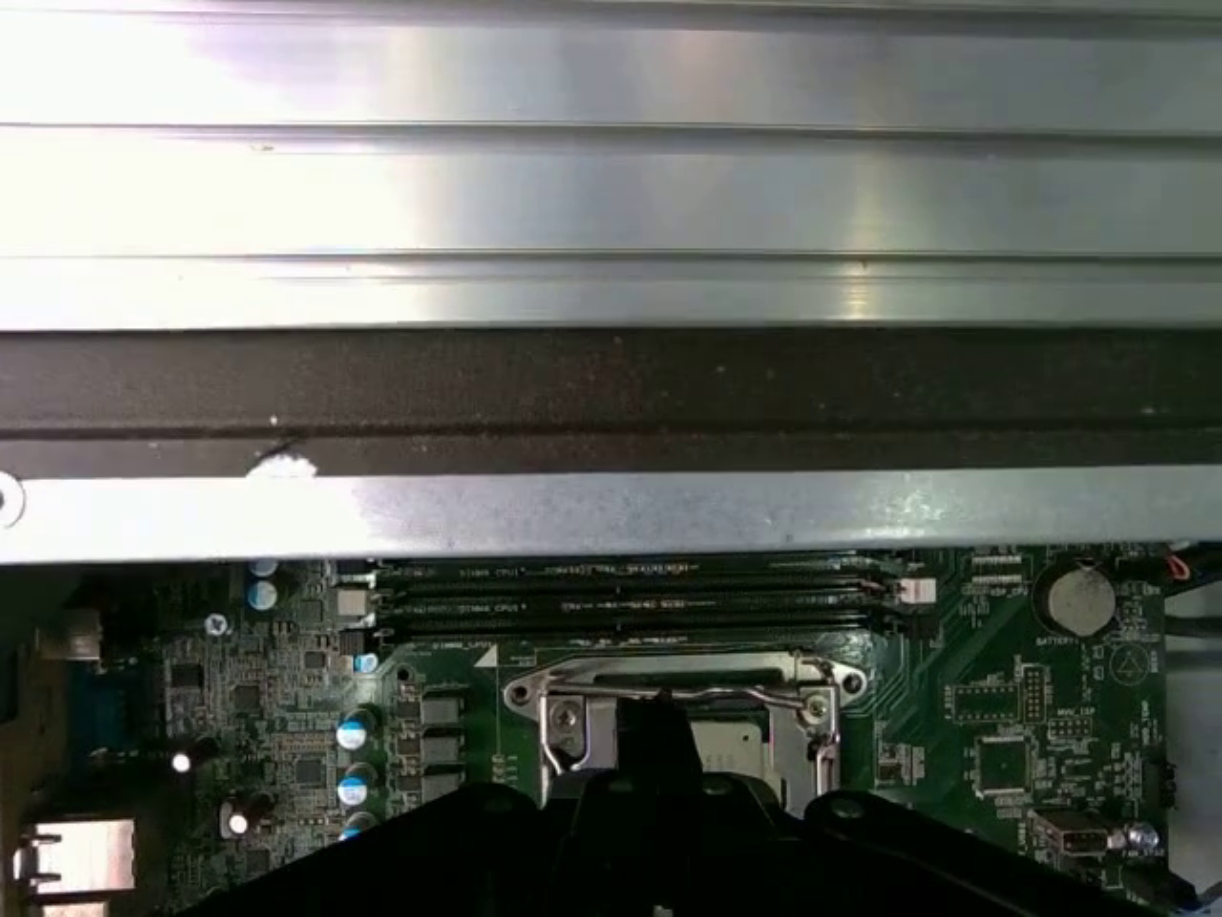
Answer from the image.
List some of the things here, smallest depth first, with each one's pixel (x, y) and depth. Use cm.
- cylindrical capacitor: [193, 755]; 19.8 cm
- cylindrical capacitor: [262, 595]; 19.8 cm
- cylindrical capacitor: [249, 810]; 19.8 cm
- cylindrical capacitor: [354, 788]; 19.9 cm
- cylindrical capacitor: [358, 726]; 19.9 cm
- cylindrical capacitor: [358, 824]; 20.5 cm
- black RAM slot: [583, 606]; 21.0 cm
- black RAM slot: [608, 625]; 21.0 cm
- black RAM slot: [791, 570]; 21.3 cm
- green motherboard: [1014, 698]; 21.9 cm
- cylindrical capacitor: [1144, 839]; 22.0 cm

